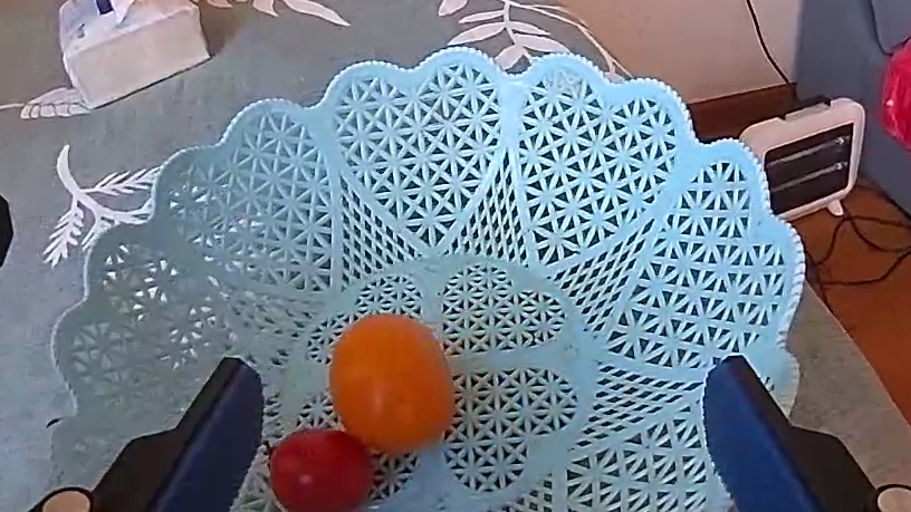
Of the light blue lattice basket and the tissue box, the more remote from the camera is the tissue box.
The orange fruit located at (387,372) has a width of 34 millimetres.
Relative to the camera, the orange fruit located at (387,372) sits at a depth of 178 millimetres.
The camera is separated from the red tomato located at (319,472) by 166 millimetres.
